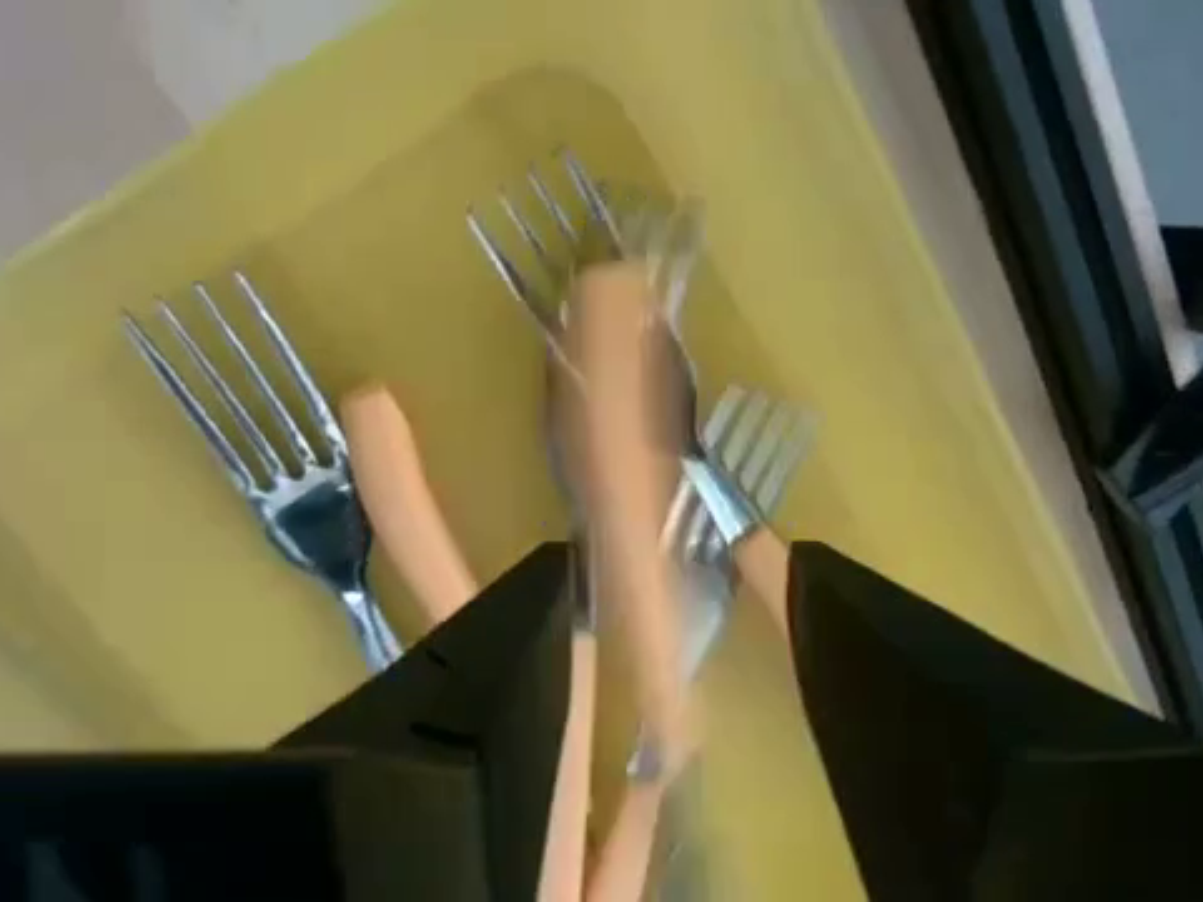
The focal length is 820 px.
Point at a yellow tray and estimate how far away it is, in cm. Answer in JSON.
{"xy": [78, 612], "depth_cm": 16.6}
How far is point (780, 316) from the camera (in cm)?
18.4
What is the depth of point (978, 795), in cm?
6.3
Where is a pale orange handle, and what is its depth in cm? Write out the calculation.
Position in the image: (389, 474)
Opposite edges: (368, 517), (430, 491)
Size in pixels = √((430 − 368)² + (517 − 491)²) = 67 px
Physical size ≈ 1.3 cm
Depth = focal length × physical size / size in pixels = 820 × 1.3 / 67 = 15.9 cm
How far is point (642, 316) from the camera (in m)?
0.161
